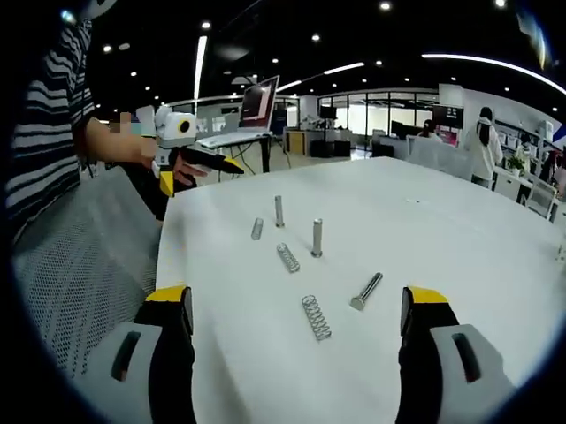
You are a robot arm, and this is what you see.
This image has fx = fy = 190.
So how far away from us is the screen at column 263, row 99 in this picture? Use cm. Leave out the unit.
68.0
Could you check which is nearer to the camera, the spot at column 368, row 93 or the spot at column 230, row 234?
spot at column 230, row 234
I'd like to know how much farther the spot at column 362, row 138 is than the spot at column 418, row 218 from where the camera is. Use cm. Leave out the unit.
472.7
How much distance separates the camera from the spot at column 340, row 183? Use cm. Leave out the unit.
62.7
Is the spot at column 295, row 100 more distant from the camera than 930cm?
No
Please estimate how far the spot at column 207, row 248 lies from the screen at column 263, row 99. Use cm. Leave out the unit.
65.2
